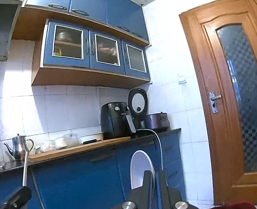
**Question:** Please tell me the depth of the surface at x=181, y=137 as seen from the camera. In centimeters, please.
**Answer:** Approx. 139 centimeters

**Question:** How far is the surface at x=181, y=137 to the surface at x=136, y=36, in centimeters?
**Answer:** Approx. 110 centimeters

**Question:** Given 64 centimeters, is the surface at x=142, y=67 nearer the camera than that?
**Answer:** No

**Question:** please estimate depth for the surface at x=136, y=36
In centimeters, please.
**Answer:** Approx. 151 centimeters

